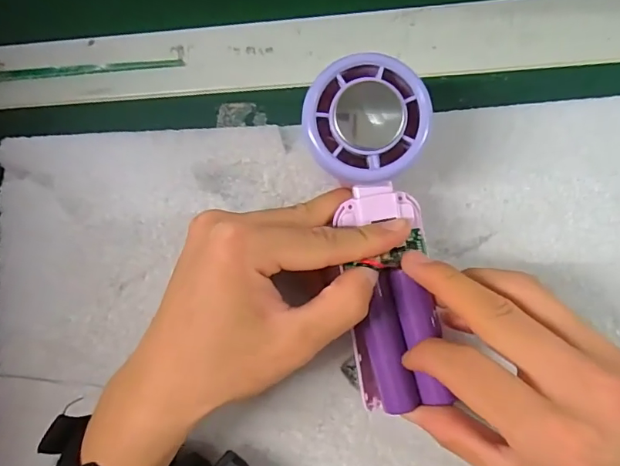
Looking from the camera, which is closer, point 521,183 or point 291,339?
point 291,339

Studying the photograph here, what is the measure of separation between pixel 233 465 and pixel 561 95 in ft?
0.835

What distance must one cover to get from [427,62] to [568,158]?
3.62 inches

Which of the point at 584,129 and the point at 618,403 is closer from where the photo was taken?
the point at 618,403

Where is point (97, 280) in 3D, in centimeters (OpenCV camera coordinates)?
(-12.2, 2.7, 27.0)

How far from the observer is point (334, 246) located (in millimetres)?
203

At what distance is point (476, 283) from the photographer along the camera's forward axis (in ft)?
0.649

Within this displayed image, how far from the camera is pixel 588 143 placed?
0.797ft

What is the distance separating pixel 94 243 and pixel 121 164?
48mm

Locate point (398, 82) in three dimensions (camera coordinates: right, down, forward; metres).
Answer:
(0.038, -0.065, 0.204)

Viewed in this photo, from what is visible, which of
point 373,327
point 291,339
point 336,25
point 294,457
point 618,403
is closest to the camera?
point 618,403

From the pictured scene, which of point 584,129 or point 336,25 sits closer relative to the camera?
point 584,129

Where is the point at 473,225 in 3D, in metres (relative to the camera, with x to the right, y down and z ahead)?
(0.086, -0.004, 0.249)

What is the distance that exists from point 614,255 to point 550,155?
0.060m

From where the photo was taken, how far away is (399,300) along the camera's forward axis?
224 millimetres

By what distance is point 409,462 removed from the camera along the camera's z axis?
0.240m

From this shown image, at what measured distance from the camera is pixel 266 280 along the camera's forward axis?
198 millimetres

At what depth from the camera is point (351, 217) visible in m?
0.225

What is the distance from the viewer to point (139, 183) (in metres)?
0.272

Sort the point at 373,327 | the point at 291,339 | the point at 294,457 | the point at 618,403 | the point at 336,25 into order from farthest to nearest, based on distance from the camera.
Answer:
the point at 336,25 > the point at 294,457 > the point at 373,327 > the point at 291,339 > the point at 618,403

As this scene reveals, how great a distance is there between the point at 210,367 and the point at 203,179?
0.383 ft

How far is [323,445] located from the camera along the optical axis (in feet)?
0.815

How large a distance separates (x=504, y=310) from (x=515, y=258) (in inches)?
2.62
